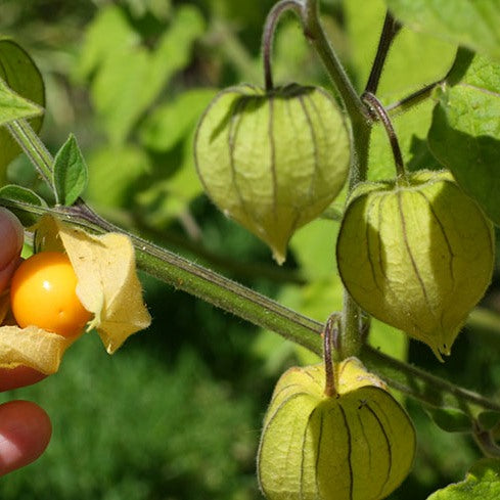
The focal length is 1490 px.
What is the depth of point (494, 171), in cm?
29.8
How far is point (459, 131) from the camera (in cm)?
30.7
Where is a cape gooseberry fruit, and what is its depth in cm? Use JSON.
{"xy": [416, 255], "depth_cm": 31.4}
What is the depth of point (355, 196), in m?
0.323
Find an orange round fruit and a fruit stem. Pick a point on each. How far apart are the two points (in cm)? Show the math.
Orange round fruit: pixel (47, 294), depth ~ 33.4 cm
Fruit stem: pixel (390, 135), depth ~ 32.1 cm
Gap in the image plane ~ 8.3 cm
Depth gap = 33.4 - 32.1 = 1.3 cm
Straight-line distance = sqrt(gap in the image plane**2 + depth gap**2) = sqrt(8.3**2 + 1.3**2) = 8.4 cm
